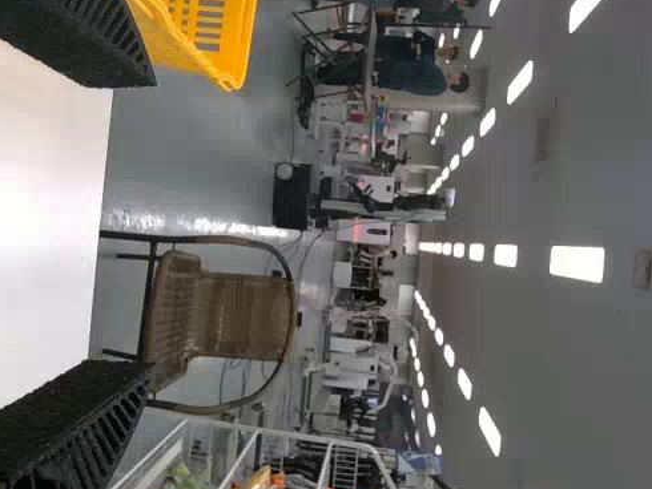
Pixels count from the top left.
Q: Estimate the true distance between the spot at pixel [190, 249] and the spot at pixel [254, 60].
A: 159.0 centimetres
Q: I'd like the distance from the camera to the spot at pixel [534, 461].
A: 508.5 centimetres
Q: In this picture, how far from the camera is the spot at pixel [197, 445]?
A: 325.0 centimetres
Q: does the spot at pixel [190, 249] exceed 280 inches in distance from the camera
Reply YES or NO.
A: NO
